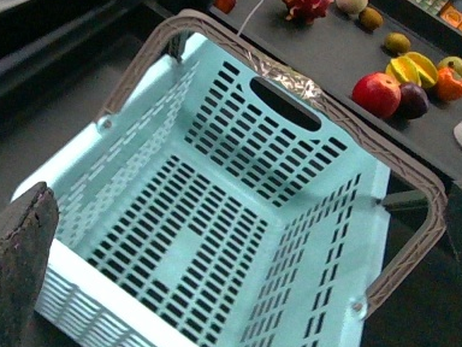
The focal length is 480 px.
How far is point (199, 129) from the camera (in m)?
0.70
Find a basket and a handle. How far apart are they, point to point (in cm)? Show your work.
Basket: at (215, 259), depth ~ 62.1 cm
Handle: at (167, 36), depth ~ 41.6 cm
Offset across the image ~ 26.3 cm
Depth offset = 62.1 - 41.6 = 20.5 cm
Distance = sqrt(offset across the image**2 + depth offset**2) = sqrt(26.3**2 + 20.5**2) = 33.3 cm
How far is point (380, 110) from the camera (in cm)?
102.2
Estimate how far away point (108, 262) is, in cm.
56.7
